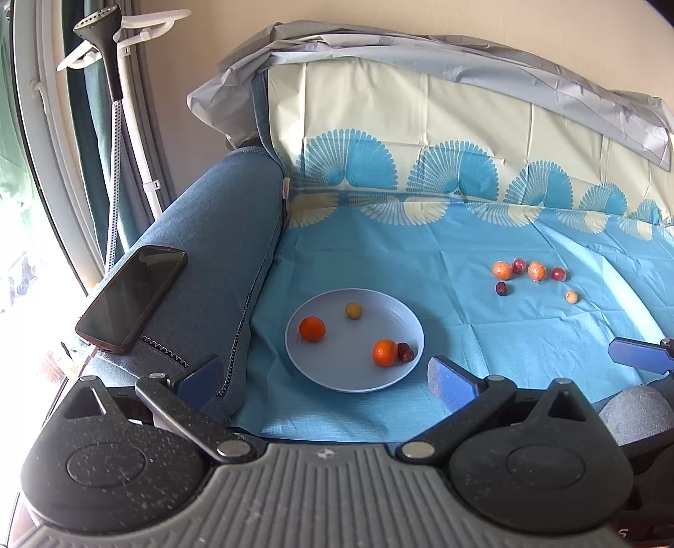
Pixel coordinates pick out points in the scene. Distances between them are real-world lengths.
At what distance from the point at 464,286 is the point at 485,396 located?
20.19 inches

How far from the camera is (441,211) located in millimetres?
759

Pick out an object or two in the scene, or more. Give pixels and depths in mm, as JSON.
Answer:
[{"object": "dark red fruit", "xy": [405, 351], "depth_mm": 413}, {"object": "light blue plate", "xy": [319, 375], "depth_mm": 400}, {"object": "hose", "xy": [116, 154], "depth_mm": 592}, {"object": "small yellow fruit", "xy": [354, 310], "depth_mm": 487}, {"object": "black phone", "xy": [132, 296], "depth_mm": 295}]

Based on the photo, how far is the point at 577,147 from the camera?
66.1cm

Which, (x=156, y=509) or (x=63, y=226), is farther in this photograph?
(x=63, y=226)

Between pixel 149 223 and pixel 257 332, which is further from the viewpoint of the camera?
pixel 149 223

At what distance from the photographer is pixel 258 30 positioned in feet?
2.30

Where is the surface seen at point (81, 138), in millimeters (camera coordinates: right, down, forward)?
(-712, -414, 622)

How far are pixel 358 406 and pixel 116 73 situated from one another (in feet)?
2.85

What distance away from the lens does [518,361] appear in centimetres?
40.4

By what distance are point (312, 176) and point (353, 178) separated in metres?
0.10

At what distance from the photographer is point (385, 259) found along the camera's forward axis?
62.2cm

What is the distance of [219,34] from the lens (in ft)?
2.31

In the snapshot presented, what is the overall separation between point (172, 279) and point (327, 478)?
0.33m

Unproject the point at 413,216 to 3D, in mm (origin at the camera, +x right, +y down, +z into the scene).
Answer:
(213, -162, 754)

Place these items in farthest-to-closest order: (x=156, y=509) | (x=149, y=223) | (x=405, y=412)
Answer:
1. (x=149, y=223)
2. (x=405, y=412)
3. (x=156, y=509)

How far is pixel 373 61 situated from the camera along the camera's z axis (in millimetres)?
632

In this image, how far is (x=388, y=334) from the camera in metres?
0.46
